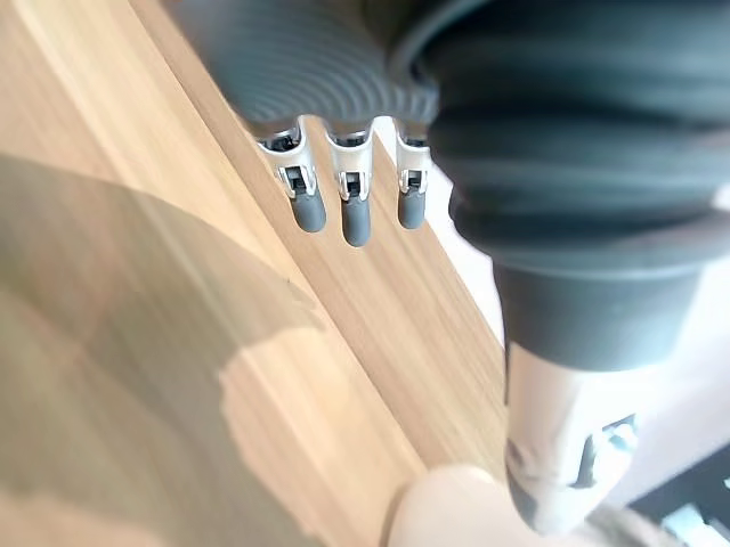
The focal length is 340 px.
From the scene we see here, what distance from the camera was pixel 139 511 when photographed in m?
0.07

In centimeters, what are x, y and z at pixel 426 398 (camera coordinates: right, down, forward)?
(2.1, 4.7, 14.2)

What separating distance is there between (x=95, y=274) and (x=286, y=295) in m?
0.05

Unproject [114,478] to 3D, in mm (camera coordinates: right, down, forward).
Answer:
(-51, 38, 67)

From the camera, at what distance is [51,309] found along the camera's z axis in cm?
7.0

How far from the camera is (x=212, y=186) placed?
11.2cm

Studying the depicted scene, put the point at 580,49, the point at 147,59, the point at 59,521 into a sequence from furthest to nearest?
the point at 147,59, the point at 59,521, the point at 580,49

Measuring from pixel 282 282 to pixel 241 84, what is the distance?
63 mm

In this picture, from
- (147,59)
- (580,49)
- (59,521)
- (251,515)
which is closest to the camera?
(580,49)

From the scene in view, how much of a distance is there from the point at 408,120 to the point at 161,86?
87 mm

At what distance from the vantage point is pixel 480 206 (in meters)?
0.05

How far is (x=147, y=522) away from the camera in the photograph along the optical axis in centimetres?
6.9

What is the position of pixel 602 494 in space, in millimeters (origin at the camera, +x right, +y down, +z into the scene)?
(42, 39, 64)

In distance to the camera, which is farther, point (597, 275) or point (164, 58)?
point (164, 58)

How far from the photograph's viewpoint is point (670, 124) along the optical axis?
4.0 cm

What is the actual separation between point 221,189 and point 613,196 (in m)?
0.11

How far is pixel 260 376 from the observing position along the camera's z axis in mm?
99

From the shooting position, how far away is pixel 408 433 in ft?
0.45

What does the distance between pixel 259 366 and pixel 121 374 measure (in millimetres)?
33

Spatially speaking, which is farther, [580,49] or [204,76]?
[204,76]

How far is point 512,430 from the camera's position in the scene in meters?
0.06

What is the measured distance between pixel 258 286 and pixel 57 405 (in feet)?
0.18

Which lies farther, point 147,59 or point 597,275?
point 147,59
